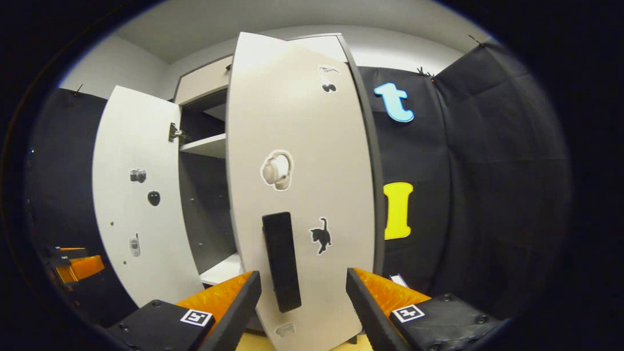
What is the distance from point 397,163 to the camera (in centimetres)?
86.8

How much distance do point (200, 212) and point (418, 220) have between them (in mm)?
1004

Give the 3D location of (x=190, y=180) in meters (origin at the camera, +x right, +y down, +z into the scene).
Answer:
(-0.369, 0.009, 0.473)

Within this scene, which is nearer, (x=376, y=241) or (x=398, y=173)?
(x=376, y=241)

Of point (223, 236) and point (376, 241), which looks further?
point (223, 236)

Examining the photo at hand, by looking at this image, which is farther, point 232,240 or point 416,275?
point 416,275

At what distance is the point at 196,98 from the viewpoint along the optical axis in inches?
16.31

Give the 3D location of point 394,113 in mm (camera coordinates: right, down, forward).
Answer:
(448, -389, 874)

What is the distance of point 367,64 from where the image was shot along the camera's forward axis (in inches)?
37.17

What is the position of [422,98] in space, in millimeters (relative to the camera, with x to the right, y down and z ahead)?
(677, -542, 881)

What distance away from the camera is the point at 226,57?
1.369 ft

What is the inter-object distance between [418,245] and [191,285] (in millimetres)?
1063

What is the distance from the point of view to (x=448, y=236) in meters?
0.781

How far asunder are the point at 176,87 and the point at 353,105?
21.81 inches

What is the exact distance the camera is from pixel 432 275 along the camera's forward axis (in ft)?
2.610

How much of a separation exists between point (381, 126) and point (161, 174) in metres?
0.957

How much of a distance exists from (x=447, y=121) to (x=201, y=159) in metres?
1.247

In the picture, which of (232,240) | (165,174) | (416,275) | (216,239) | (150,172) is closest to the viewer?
(150,172)

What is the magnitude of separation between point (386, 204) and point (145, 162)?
3.192 ft

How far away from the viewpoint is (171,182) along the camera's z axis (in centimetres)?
37.8

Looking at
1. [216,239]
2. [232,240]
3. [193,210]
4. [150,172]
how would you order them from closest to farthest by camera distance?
[150,172] → [193,210] → [216,239] → [232,240]

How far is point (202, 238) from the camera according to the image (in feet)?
1.568

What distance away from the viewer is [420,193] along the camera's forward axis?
849 millimetres
